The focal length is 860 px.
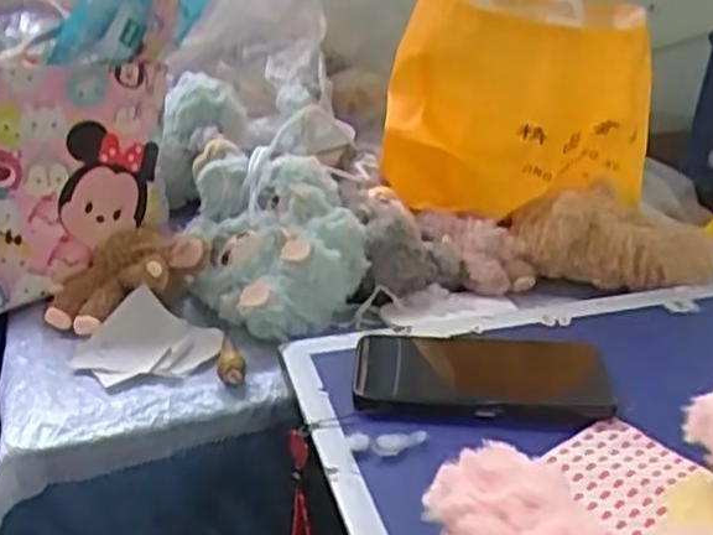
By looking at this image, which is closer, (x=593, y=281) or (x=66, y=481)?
(x=66, y=481)

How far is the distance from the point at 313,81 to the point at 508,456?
1.681ft

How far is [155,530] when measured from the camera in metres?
0.62

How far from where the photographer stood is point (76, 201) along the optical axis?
2.219 feet

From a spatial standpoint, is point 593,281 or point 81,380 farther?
point 593,281

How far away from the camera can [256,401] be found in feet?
1.98

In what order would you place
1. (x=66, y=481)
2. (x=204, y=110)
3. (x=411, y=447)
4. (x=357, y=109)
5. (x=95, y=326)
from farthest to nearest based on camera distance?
(x=357, y=109) → (x=204, y=110) → (x=95, y=326) → (x=66, y=481) → (x=411, y=447)

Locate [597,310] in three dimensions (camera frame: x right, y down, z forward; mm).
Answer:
(189, 34, 689)

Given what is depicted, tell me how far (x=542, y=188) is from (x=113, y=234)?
378 millimetres

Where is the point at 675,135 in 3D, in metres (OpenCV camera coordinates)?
(0.614, -0.254, 1.701)

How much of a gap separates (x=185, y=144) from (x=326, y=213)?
8.54 inches

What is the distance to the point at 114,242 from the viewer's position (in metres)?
0.69

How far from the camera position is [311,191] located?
0.69 meters

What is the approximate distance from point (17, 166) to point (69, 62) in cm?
9.0

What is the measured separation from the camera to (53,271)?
0.68 meters

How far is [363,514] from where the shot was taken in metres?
0.47

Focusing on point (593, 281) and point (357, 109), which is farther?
point (357, 109)

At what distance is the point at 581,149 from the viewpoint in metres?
0.79

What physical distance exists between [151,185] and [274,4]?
0.28 meters

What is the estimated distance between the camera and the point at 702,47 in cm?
205.9

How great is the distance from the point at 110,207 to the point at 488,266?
1.049 feet

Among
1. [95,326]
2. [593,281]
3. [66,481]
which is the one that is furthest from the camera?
[593,281]

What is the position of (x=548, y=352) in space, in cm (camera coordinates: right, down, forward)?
(13.4, 5.9, 61.2)
